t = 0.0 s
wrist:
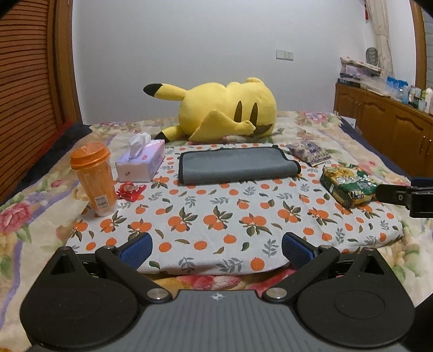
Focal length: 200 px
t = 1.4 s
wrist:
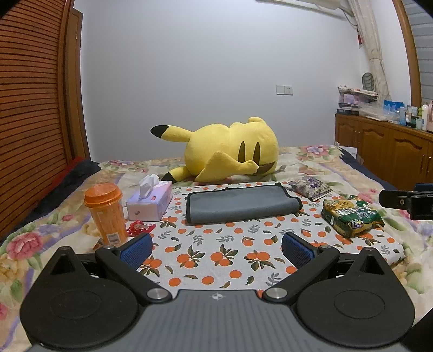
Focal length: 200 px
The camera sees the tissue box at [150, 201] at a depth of 47.6 centimeters.
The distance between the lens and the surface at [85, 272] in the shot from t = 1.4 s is 6.3 centimeters.
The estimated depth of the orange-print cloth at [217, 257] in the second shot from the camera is 36.3 centimeters.
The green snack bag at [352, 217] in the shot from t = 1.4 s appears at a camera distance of 38.2 centimeters.
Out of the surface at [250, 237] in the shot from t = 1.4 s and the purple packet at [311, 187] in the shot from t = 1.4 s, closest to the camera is the surface at [250, 237] in the shot from t = 1.4 s.
